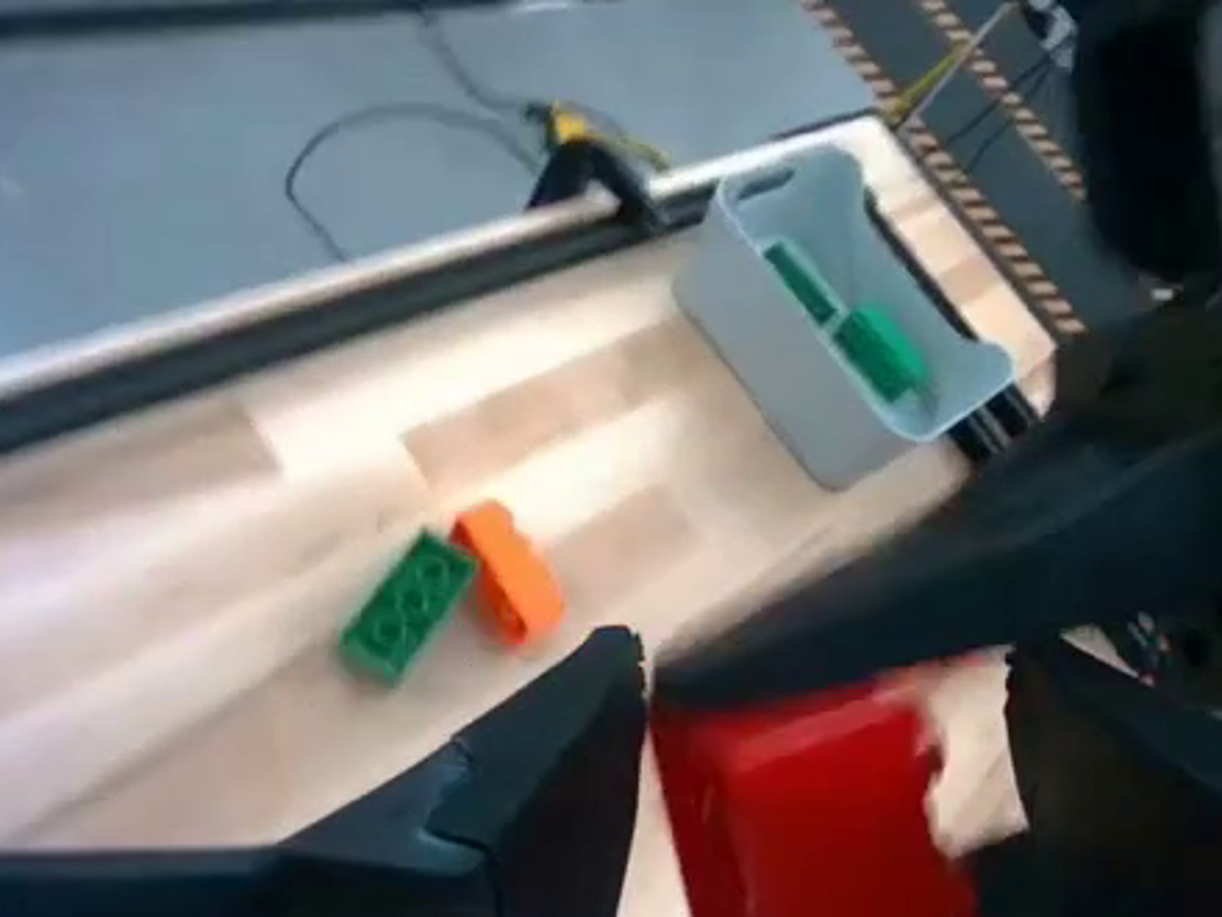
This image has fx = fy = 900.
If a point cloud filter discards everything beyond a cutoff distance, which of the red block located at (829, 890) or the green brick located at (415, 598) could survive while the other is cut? The red block
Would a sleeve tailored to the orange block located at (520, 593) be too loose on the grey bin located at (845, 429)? No
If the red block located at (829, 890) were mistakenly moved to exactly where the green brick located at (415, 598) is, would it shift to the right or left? Left
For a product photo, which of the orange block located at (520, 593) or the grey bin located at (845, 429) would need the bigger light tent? The grey bin
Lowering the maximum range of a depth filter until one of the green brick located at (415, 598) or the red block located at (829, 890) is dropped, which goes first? The green brick
